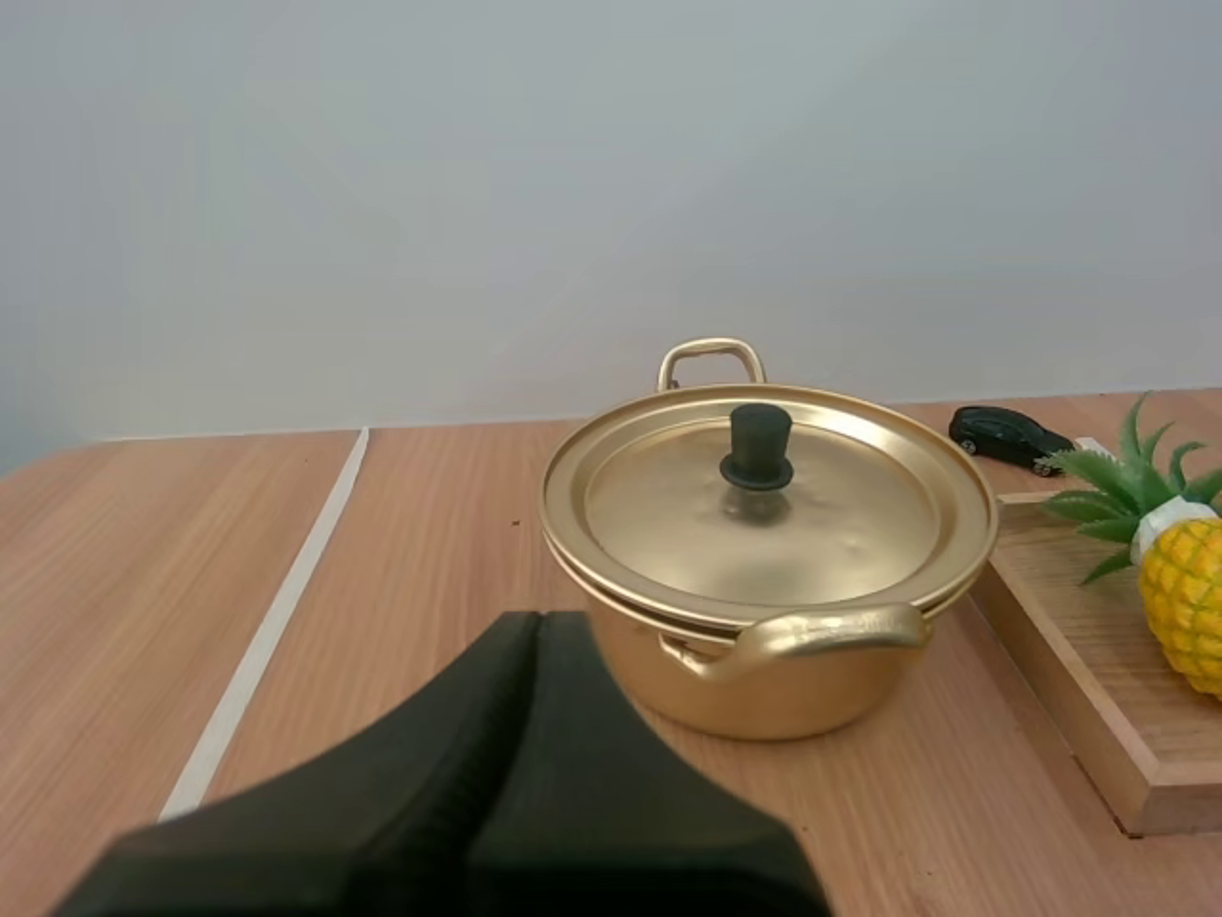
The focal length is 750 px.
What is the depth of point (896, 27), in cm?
38.9
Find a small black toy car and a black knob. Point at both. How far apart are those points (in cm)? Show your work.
Small black toy car: pixel (1003, 434), depth ≈ 42.7 cm
Black knob: pixel (757, 467), depth ≈ 27.7 cm
Difference across the image ≈ 17.0 cm
Depth difference = 42.7 - 27.7 = 15.0 cm
Distance = √(difference across the image² + depth difference²) = √(17.0² + 15.0²) = 22.7 cm
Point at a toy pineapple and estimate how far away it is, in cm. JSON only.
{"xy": [1156, 514], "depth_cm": 29.1}
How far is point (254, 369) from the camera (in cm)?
47.7
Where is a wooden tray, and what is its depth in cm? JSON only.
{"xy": [1142, 734], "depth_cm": 25.8}
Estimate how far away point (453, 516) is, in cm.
40.6
